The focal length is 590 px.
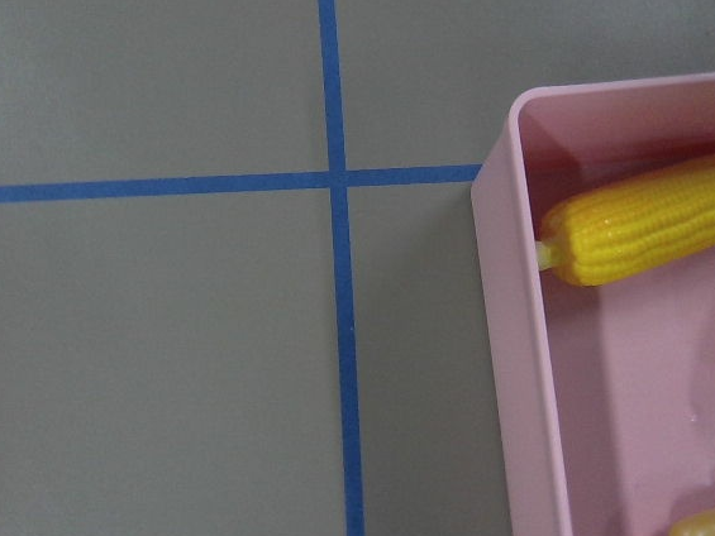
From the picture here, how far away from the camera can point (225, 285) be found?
338mm

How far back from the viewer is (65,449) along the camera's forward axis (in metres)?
0.322

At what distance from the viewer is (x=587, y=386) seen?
1.123 feet

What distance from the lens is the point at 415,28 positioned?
0.364 metres

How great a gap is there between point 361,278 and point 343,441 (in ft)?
0.308

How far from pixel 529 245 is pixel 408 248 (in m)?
0.110

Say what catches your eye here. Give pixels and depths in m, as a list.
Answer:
- corn cob [654, 237]: 0.306 m

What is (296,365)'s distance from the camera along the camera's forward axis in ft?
1.101

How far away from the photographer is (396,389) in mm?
337

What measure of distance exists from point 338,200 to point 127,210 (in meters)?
0.122

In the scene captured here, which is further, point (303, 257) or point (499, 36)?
point (499, 36)

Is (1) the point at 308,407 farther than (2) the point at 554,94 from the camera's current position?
Yes

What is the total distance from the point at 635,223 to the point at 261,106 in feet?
0.716

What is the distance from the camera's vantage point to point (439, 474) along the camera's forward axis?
1.093ft

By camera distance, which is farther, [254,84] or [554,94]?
[254,84]

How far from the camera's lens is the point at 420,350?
341 millimetres

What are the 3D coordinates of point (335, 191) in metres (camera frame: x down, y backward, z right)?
(-0.045, -0.349, -0.013)

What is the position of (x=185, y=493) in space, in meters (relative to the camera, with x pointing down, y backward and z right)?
(0.126, -0.323, -0.096)
